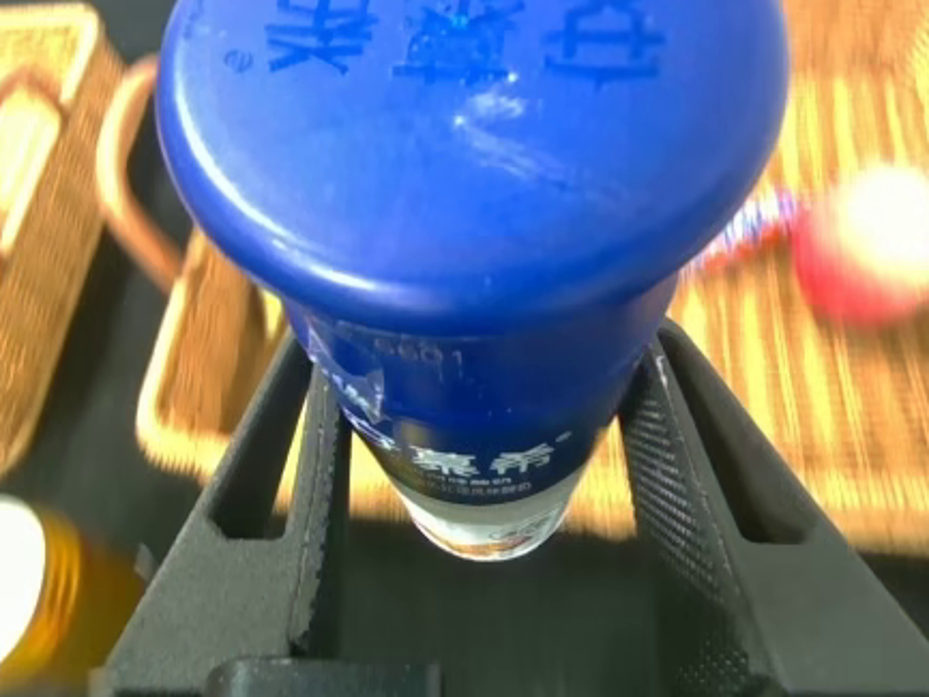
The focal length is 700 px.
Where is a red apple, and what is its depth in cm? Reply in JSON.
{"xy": [880, 236], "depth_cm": 30.1}
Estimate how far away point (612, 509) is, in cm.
30.6
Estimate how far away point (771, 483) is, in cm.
8.9
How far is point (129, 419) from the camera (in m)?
0.40
